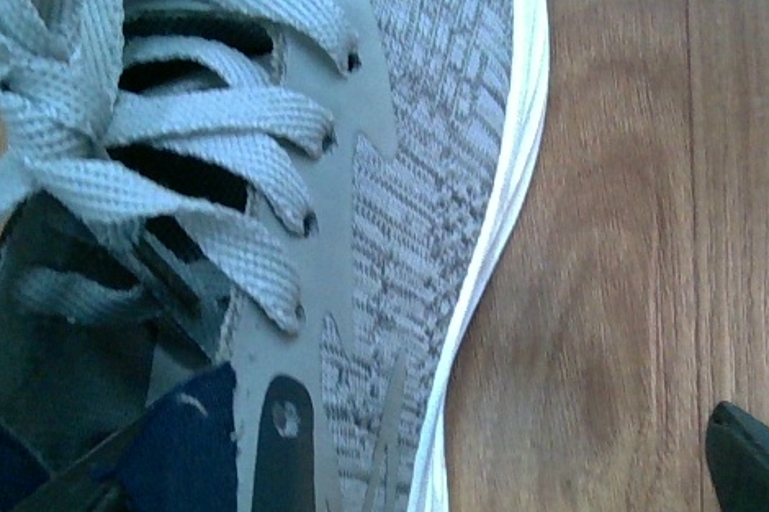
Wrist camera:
Question: how much distance between gripper fingers and the navy collar at column 182, row 494
Answer: 0.044 m

